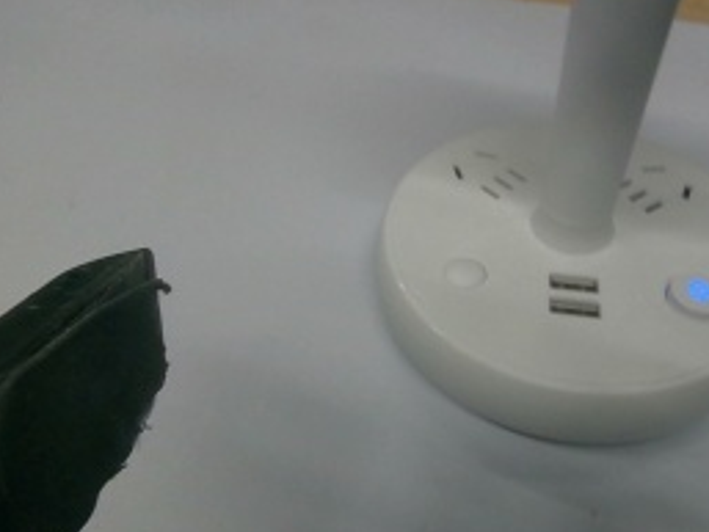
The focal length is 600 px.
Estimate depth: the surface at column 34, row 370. 0.058 m
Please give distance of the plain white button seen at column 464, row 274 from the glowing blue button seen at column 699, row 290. 0.064 m
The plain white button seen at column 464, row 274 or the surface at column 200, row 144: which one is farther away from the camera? the surface at column 200, row 144
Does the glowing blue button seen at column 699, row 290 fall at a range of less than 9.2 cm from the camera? no
